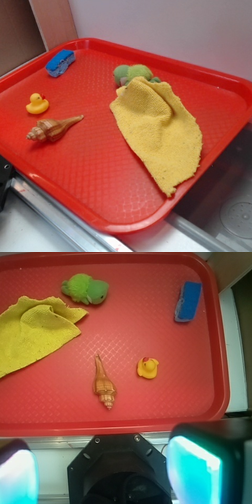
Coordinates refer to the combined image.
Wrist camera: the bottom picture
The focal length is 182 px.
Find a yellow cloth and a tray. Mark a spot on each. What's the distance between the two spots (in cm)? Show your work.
Yellow cloth: at (20, 339), depth ~ 27.9 cm
Tray: at (102, 416), depth ~ 28.2 cm
Offset in the image plane ~ 17.5 cm
Depth offset = 28.2 - 27.9 = 0.3 cm
Total distance = sqrt(offset in the image plane**2 + depth offset**2) = sqrt(17.5**2 + 0.3**2) = 17.5 cm
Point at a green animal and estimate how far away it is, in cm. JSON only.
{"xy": [83, 289], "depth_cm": 26.9}
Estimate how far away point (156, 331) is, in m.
0.292
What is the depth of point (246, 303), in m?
0.278
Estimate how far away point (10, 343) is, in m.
0.283
